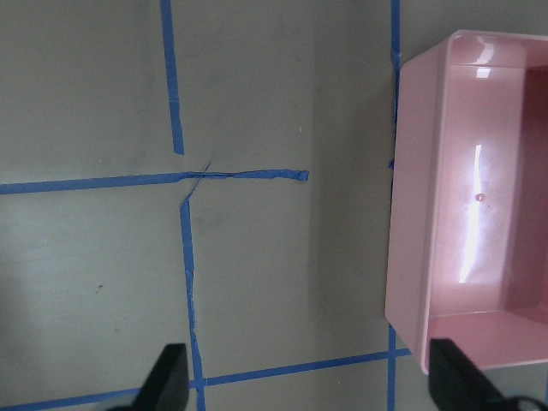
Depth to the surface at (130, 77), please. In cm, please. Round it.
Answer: Approx. 38 centimeters
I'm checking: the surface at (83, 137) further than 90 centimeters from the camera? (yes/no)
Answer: No
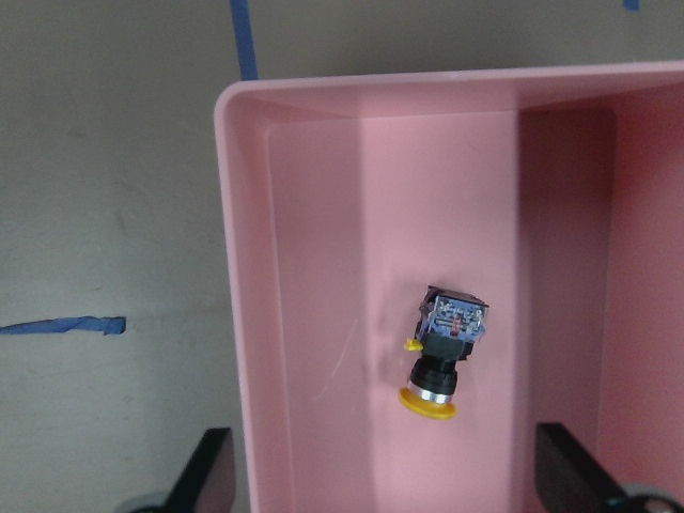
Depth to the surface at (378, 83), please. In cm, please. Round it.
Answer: Approx. 20 centimeters
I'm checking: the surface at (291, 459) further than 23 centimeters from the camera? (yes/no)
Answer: Yes
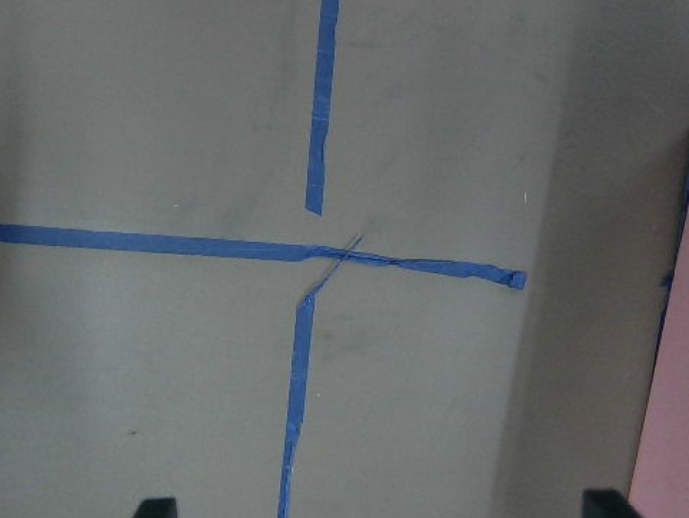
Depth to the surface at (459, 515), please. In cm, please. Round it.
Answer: Approx. 42 centimeters
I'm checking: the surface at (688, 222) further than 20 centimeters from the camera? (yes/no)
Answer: Yes
